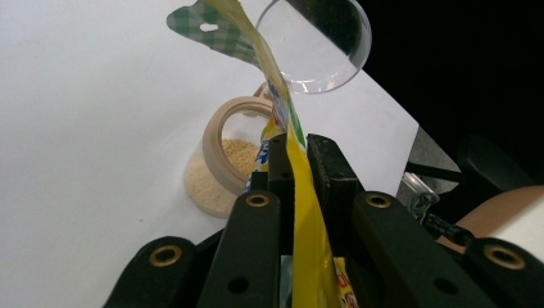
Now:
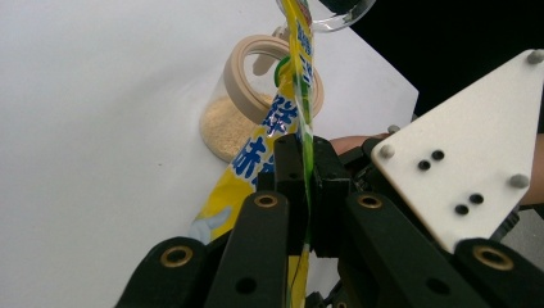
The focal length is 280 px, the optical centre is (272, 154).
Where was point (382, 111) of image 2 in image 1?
[379, 148]
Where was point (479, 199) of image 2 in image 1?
out of view
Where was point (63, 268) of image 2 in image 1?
out of view
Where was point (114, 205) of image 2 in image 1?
[91, 268]
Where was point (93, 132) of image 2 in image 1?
[73, 189]
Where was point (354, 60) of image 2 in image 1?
[352, 94]
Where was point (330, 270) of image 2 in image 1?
out of view
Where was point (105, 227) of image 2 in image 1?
[80, 292]
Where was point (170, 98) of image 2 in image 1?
[155, 147]
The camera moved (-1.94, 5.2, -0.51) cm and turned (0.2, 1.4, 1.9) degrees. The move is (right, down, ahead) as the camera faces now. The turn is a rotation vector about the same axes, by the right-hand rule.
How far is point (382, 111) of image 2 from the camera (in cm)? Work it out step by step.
Match in image 1: (379, 148)
Lens distortion: small
Without the rotation = (379, 148) rotated by (-0.2, -1.4, -1.9) degrees = (371, 146)
Shift in y = 146 - 111 = 35 px
Pixels from centre = 146 - 154 = -8 px
Depth = (focal length * move down - pixels from centre * move ahead) / shift = (280 * 5.2 - (-8) * (-0.51)) / 35 = (1456 - 4.08) / 35 = 1451.92 / 35 = 41.5 cm
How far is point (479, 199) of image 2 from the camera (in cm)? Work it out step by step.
Match in image 1: out of view, so can't triangulate
Depth by eye: about 10.8 cm
